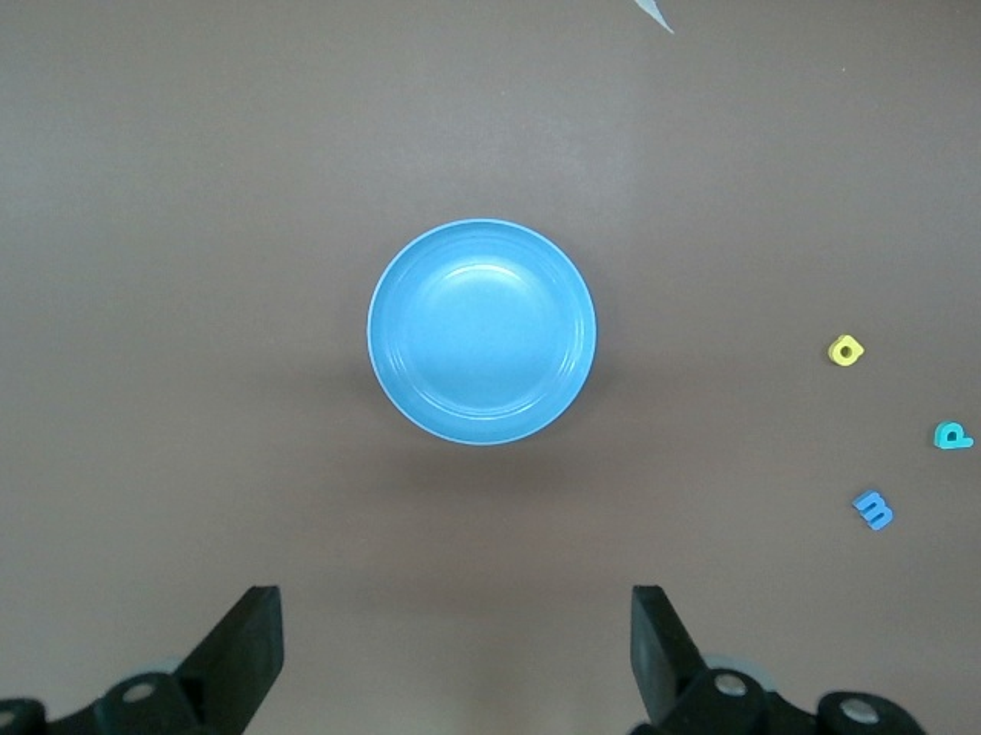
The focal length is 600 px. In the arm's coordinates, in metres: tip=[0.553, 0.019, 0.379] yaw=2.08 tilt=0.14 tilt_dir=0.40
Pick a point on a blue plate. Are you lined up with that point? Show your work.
Blue plate: pixel (482, 317)
Spot straight below the gripper: (489, 346)
Error right in the image ≈ -0.006 m
Error up in the image ≈ 0.025 m
Image right, in the arm's axes = (cos(yaw), sin(yaw)) = (cos(2.08), sin(2.08)) = (-0.487, 0.873)
Image up, in the arm's axes = (-sin(yaw), cos(yaw)) = (-0.873, -0.487)
Move = error right * image right + error up * image up = -0.006 * (-0.487, 0.873) + 0.025 * (-0.873, -0.487) = (-0.019, -0.017) m
New position = tip + move = (0.553, 0.019) + (-0.019, -0.017) = (0.534, 0.002) m
Length of the move = sqrt((-0.019)^2 + (-0.017)^2) = 0.025 m
Lined up (within 0.02 m)? 0.025 >= 0.02, so no
